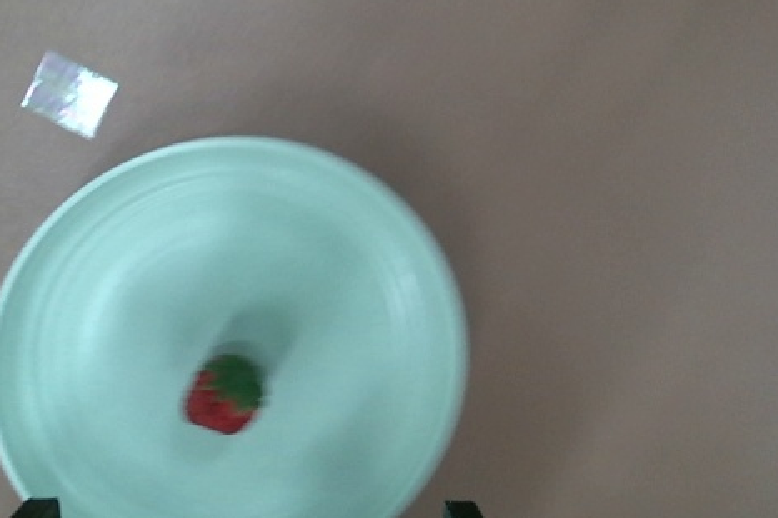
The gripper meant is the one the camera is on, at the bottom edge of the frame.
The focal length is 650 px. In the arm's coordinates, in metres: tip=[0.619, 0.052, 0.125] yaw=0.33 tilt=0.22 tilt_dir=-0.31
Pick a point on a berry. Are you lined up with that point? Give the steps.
Berry: at (227, 392)
Going straight down, the gripper lands at: (224, 361)
Gap right in the image ≈ -0.001 m
Gap up in the image ≈ -0.008 m
Image right, in the arm's axes = (cos(yaw), sin(yaw)) = (cos(0.33), sin(0.33)) = (0.946, 0.324)
Image up, in the arm's axes = (-sin(yaw), cos(yaw)) = (-0.324, 0.946)
Move = gap right * image right + gap up * image up = -0.001 * (0.946, 0.324) + (-0.008) * (-0.324, 0.946) = (0.002, -0.008) m
Goal = tip + move = (0.619, 0.052) + (0.002, -0.008) = (0.621, 0.044) m
Distance to move = sqrt(0.002^2 + (-0.008)^2) = 0.008 m
Lined up (within 0.02 m)? 0.008 < 0.02, so yes
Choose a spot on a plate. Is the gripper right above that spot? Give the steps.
Plate: at (90, 280)
Going straight down, the gripper lands at: (224, 361)
Gap right in the image ≈ -0.053 m
Gap up in the image ≈ 0.036 m
Image right, in the arm's axes = (cos(yaw), sin(yaw)) = (cos(0.33), sin(0.33)) = (0.946, 0.324)
Image up, in the arm's axes = (-sin(yaw), cos(yaw)) = (-0.324, 0.946)
Move = gap right * image right + gap up * image up = -0.053 * (0.946, 0.324) + 0.036 * (-0.324, 0.946) = (-0.062, 0.017) m
Goal = tip + move = (0.619, 0.052) + (-0.062, 0.017) = (0.557, 0.069) m
Distance to move = sqrt((-0.062)^2 + 0.017^2) = 0.064 m
Lined up (within 0.02 m)? 0.064 >= 0.02, so no
